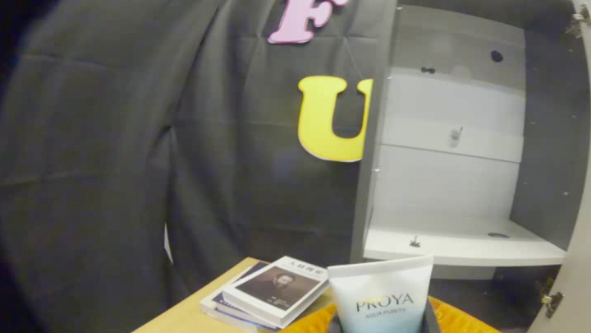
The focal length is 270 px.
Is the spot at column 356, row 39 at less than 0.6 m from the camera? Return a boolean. False
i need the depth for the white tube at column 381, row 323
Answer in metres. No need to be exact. 0.10
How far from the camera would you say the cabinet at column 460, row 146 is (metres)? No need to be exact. 0.54
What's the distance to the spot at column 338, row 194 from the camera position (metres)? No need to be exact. 0.84
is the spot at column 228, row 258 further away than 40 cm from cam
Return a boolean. True
